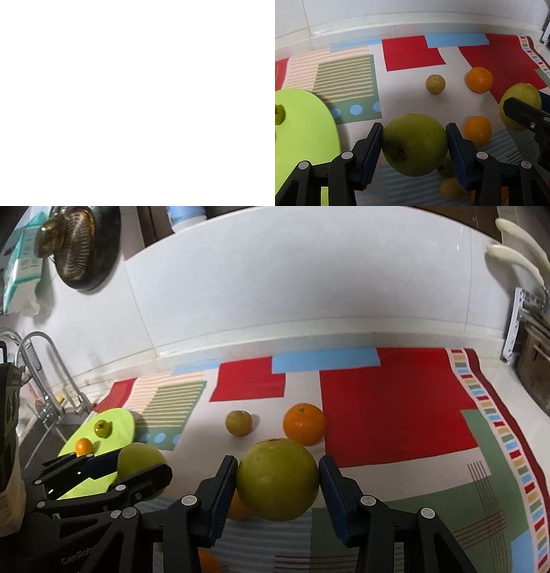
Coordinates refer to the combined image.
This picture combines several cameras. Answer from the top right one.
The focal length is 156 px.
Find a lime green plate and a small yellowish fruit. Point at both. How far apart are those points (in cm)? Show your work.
Lime green plate: at (290, 157), depth ≈ 12.8 cm
Small yellowish fruit: at (435, 84), depth ≈ 21.1 cm
Difference in the image plane ≈ 20.1 cm
Depth difference = 21.1 − 12.8 = 8.3 cm
Straight-line distance = √(difference in the image plane² + depth difference²) = √(20.1² + 8.3²) = 21.7 cm
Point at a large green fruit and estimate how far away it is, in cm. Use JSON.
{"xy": [415, 143], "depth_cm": 9.3}
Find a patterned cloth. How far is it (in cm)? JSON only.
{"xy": [406, 89], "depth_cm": 22.7}
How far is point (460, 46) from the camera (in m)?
0.314
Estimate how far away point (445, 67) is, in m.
0.268
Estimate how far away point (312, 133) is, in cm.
15.2
